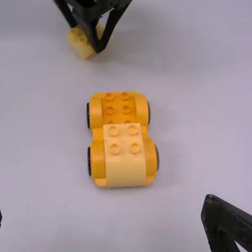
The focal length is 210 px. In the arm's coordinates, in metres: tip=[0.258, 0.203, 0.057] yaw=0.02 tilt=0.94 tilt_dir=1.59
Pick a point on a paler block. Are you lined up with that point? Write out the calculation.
Paler block: at (124, 161)
Where the gripper would land if it went straight down: (102, 224)
Gap right in the image ≈ 0.019 m
Gap up in the image ≈ 0.043 m
Image right, in the arm's axes = (cos(yaw), sin(yaw)) = (cos(0.02), sin(0.02)) = (1.000, 0.020)
Image up, in the arm's axes = (-sin(yaw), cos(yaw)) = (-0.020, 1.000)
Move = gap right × image right + gap up × image up = 0.019 × (1.000, 0.020) + 0.043 × (-0.020, 1.000) = (0.018, 0.043) m
New position = tip + move = (0.258, 0.203) + (0.018, 0.043) = (0.276, 0.246) m
Length of the move = √(0.018² + 0.043²) = 0.047 m
Lined up (within 0.02 m)? 0.047 ≥ 0.02, so no
